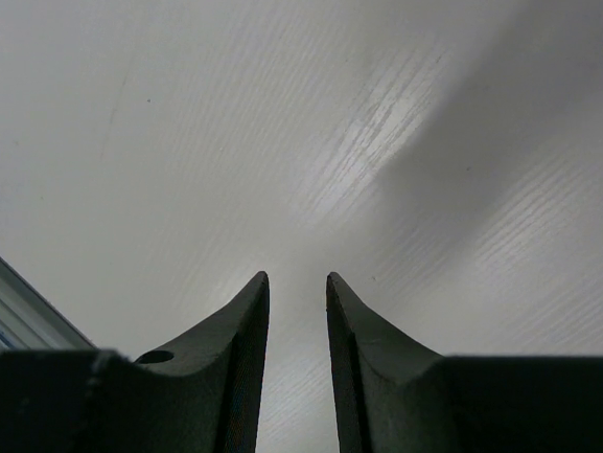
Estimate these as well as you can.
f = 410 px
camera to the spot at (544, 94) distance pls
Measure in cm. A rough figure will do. 17 centimetres
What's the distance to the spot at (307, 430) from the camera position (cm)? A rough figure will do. 30 centimetres
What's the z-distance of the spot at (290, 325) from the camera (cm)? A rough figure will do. 27 centimetres
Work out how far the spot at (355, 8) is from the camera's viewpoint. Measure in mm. 183 millimetres
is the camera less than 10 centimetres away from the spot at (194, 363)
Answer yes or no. Yes
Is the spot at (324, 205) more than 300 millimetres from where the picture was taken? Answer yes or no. No
